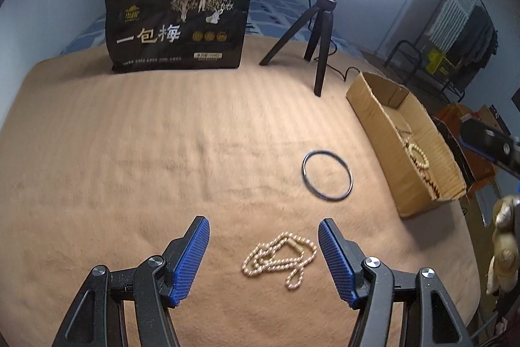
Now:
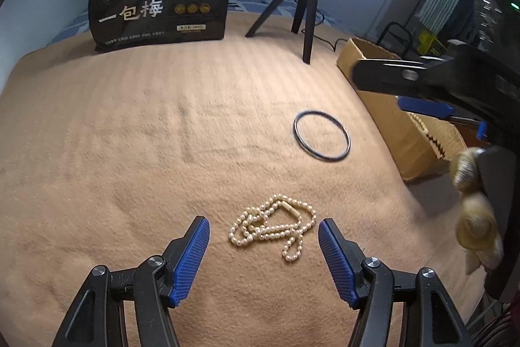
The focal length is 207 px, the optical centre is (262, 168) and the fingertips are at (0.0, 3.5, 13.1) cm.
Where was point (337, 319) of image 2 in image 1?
[327, 337]
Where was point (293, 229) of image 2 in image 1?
[296, 262]
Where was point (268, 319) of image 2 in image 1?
[270, 334]
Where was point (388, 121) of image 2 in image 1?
[390, 158]
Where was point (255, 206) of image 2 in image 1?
[265, 242]
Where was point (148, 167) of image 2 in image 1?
[170, 203]
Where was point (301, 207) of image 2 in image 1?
[304, 243]
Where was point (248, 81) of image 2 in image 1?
[261, 119]
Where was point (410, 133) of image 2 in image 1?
[409, 175]
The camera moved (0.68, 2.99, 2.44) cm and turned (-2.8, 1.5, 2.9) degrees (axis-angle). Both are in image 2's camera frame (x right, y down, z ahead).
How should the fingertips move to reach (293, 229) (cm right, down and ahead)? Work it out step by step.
Match in image 1: (296, 262)
Lens distortion: too large to triangulate
Depth by eye: about 16.1 cm
Right of the camera: about 2.5 cm
Down from the camera: about 5.0 cm
Offset = (right, down, depth) - fingertips = (2.5, 5.0, 16.1) - (0.0, 3.5, 13.1) = (2.5, 1.5, 3.0) cm
Is that point where the fingertips would close? no
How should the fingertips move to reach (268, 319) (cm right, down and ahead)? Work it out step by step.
Match in image 1: (270, 334)
Lens distortion: too large to triangulate
Depth by eye: about 12.2 cm
Right of the camera: about 0.4 cm
Down from the camera: about 11.1 cm
Offset = (right, down, depth) - fingertips = (0.4, 11.1, 12.2) - (0.0, 3.5, 13.1) = (0.4, 7.6, -0.9) cm
Is that point where the fingertips would close? no
